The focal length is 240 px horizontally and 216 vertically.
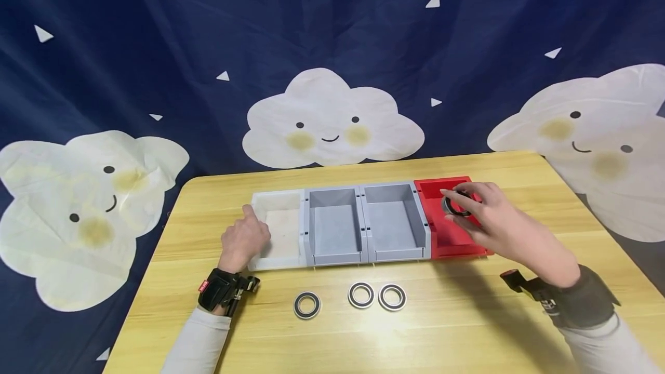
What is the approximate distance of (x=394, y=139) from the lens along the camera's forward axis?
2.075 feet

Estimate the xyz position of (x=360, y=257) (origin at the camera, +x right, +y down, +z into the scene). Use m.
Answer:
(0.052, 0.157, 0.484)

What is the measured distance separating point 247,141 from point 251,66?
7.97 inches

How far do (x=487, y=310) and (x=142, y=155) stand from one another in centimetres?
81.6

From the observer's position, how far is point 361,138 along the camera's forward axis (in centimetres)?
62.5

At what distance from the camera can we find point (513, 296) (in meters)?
0.449

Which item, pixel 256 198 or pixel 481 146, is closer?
pixel 256 198

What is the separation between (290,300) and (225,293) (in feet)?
0.452

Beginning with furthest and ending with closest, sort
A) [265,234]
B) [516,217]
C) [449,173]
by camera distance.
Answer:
[449,173]
[265,234]
[516,217]

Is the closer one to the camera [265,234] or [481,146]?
[265,234]

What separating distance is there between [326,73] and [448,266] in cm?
49.9

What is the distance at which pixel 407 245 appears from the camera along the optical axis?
52.3 centimetres

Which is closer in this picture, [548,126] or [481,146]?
[548,126]

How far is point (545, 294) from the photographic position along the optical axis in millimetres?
302

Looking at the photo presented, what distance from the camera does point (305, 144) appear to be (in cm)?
63.3

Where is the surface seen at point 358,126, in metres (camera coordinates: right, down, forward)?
(0.059, -0.164, 0.600)

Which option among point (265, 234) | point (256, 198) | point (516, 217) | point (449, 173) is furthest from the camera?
point (449, 173)

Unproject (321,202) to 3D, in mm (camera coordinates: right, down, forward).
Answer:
(-30, 41, 587)

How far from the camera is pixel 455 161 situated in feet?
2.203

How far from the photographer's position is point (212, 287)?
1.282ft

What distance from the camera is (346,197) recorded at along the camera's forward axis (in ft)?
1.883

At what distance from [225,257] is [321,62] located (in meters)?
0.440

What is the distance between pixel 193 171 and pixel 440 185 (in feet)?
2.172
